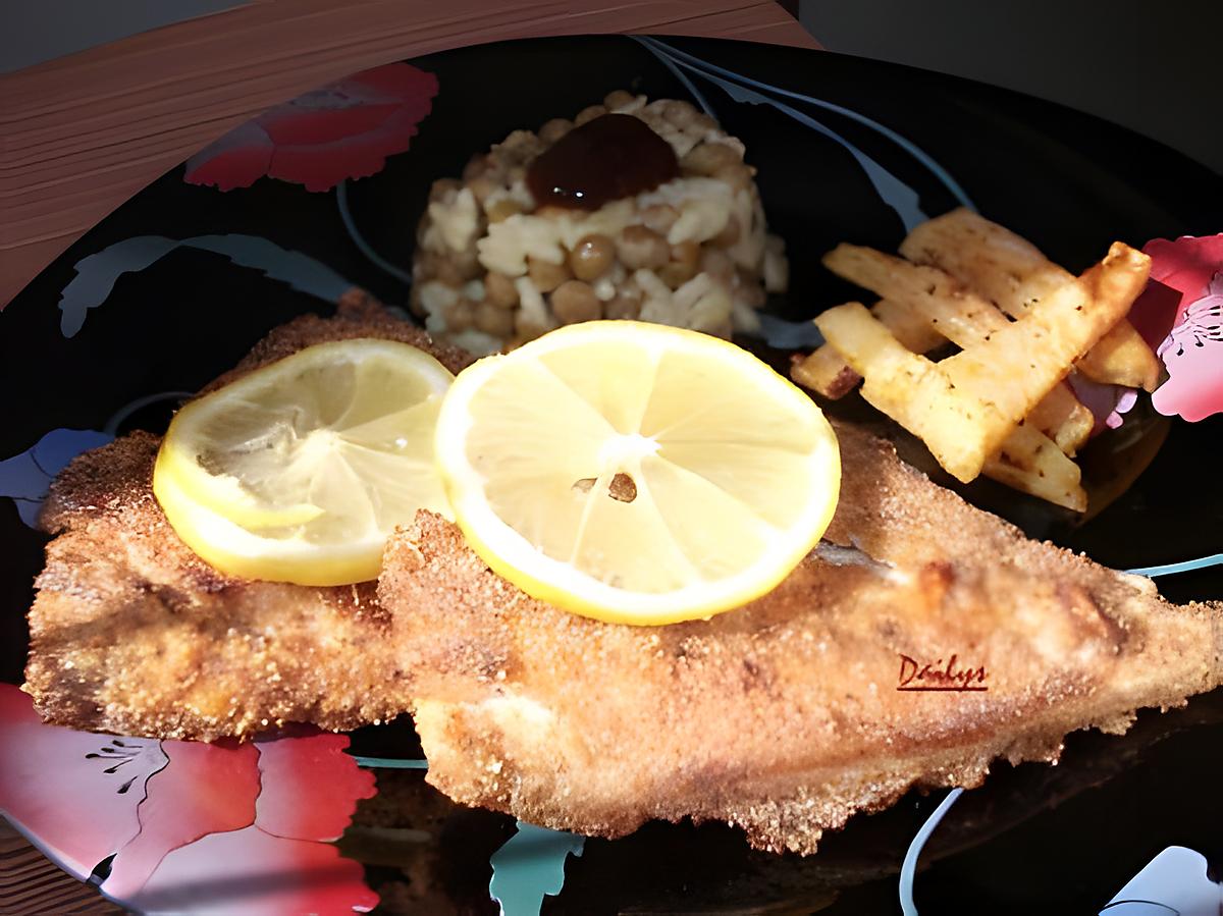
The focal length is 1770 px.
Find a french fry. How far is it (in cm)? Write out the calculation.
Location: (985, 367)
Opposite edges: (872, 403), (1144, 284)
Size in the image = √((1144 - 872)² + (403 - 284)²) = 297 px
True size ≈ 5.1 cm
Depth = focal length × true size / size in the image = 1770 × 5.1 / 297 = 30.4 cm
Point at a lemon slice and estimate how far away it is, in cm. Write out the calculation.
Location: (637, 472)
Opposite edges: (435, 443), (836, 494)
Size in the image = √((836 - 435)² + (494 - 443)²) = 404 px
True size ≈ 6.4 cm
Depth = focal length × true size / size in the image = 1770 × 6.4 / 404 = 28.0 cm
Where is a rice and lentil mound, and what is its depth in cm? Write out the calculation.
Location: (599, 249)
Opposite edges: (416, 263), (760, 219)
Size in the image = √((760 - 416)² + (263 - 219)²) = 347 px
True size ≈ 6.6 cm
Depth = focal length × true size / size in the image = 1770 × 6.6 / 347 = 33.7 cm
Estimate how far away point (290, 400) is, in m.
0.301
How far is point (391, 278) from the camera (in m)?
0.345
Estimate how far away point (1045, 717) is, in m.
0.271
